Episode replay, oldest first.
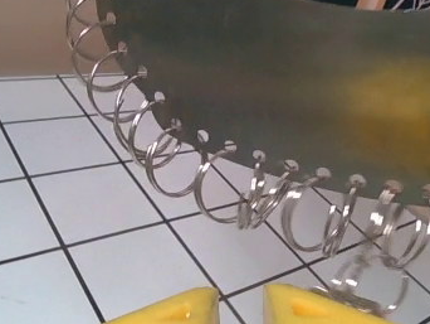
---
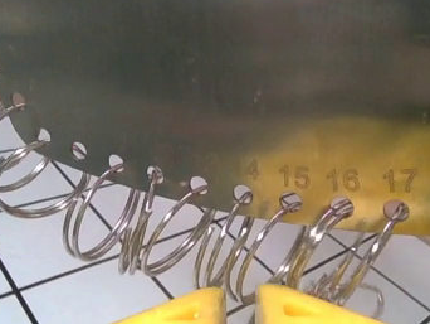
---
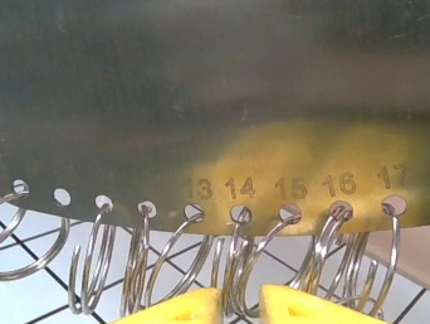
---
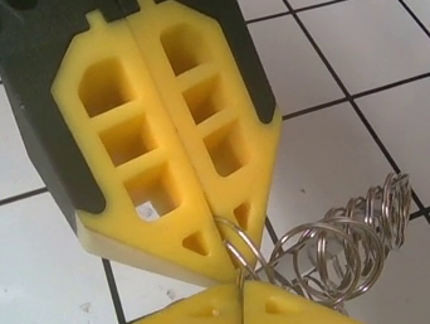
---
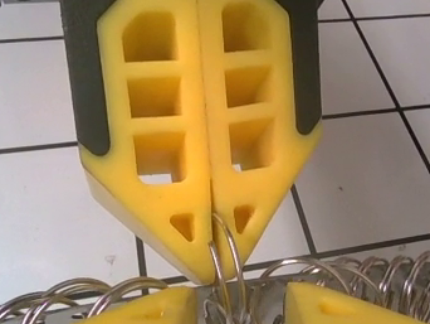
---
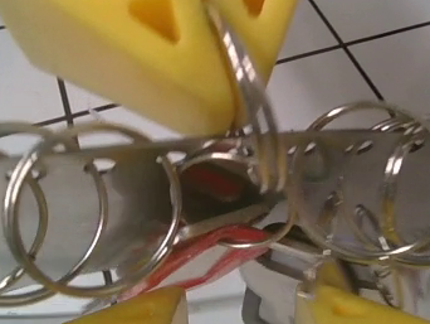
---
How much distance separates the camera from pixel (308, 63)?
34.9 centimetres

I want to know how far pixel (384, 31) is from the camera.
36.8 centimetres

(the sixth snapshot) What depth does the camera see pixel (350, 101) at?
33.0 centimetres

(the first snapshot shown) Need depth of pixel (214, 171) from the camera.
57.8 centimetres

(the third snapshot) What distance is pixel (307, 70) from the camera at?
9.8 centimetres

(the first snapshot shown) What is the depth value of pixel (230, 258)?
46.6 centimetres

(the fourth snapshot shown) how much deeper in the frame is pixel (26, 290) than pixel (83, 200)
19.1 centimetres

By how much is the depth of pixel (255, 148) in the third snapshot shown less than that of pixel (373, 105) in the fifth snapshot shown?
26.1 centimetres

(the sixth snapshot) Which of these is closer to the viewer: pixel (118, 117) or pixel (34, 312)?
pixel (34, 312)

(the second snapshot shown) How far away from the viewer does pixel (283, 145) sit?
9.2 centimetres

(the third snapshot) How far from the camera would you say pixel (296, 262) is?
54.0 centimetres

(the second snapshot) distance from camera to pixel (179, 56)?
9.1 centimetres

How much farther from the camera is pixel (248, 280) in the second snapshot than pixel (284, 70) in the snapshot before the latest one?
34.4 centimetres

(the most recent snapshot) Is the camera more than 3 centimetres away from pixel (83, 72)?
yes

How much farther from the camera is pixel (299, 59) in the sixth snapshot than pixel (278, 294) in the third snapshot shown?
26.6 centimetres

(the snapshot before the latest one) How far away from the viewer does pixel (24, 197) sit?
30.1 centimetres

